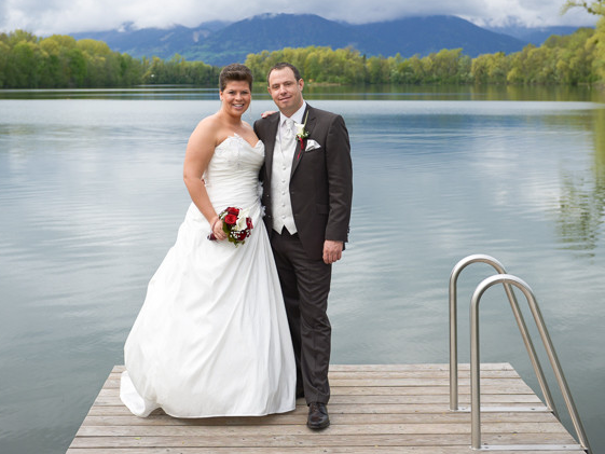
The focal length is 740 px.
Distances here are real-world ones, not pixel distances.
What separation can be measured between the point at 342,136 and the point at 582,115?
137 ft

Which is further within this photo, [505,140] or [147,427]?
[505,140]

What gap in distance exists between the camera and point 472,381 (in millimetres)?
4210

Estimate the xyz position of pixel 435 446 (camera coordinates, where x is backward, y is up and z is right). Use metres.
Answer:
(-4.28, -1.24, 0.75)

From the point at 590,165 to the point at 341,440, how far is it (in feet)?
63.2

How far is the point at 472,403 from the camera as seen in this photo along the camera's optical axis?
4201mm

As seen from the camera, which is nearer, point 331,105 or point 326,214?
point 326,214

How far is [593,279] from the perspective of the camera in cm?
1007

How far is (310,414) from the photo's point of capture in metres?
4.52

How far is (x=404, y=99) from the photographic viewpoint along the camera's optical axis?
74.1 metres

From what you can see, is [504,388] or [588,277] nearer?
[504,388]

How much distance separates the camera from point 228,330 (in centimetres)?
461

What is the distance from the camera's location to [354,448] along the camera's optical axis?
4256mm

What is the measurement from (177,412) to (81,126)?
118 feet

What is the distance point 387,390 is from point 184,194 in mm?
12635

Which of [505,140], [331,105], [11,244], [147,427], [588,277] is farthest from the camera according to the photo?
[331,105]

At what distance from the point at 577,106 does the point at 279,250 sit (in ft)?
178

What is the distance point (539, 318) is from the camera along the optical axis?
164 inches

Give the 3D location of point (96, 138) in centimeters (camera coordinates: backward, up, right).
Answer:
(-3149, 378, -879)

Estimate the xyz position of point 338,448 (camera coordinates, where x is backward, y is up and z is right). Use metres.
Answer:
(-4.26, -1.24, 0.20)

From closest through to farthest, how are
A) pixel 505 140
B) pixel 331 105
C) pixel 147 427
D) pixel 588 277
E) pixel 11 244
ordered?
pixel 147 427, pixel 588 277, pixel 11 244, pixel 505 140, pixel 331 105

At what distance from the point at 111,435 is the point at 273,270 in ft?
4.51

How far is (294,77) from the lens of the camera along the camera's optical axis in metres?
4.59
